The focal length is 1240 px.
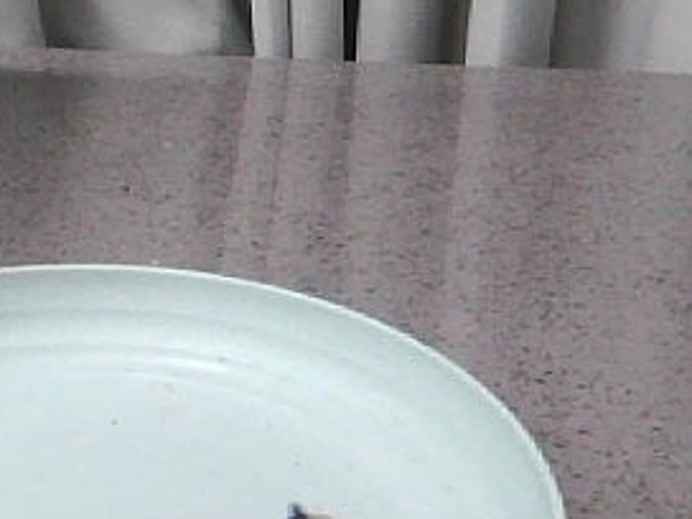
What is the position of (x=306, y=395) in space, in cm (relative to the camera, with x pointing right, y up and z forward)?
(-1.0, -3.4, 30.9)

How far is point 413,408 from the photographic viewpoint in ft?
0.957

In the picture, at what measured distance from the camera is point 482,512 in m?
0.262

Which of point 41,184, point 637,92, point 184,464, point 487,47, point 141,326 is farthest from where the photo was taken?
point 487,47

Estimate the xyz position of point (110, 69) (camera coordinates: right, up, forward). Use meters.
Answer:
(-0.117, 0.095, 0.616)

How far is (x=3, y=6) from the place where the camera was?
65.5 cm

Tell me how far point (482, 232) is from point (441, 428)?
16.9 centimetres

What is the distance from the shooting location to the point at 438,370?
287 millimetres

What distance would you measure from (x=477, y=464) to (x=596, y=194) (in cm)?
23.6

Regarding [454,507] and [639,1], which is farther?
[639,1]

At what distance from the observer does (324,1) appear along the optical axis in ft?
2.146

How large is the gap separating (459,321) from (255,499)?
4.65 inches

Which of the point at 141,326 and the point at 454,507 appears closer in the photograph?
the point at 454,507

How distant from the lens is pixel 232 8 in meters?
0.678

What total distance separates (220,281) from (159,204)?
0.132 meters

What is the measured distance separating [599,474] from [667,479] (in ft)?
0.052

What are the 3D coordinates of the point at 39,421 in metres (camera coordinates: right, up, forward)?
(-0.076, -0.040, 0.303)

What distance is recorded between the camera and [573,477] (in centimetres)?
30.3

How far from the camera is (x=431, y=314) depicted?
38.0 cm

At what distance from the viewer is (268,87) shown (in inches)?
23.65

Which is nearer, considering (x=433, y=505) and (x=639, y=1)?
(x=433, y=505)

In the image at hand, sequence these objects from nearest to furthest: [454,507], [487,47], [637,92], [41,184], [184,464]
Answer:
[454,507] < [184,464] < [41,184] < [637,92] < [487,47]

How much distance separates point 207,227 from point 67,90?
180 millimetres
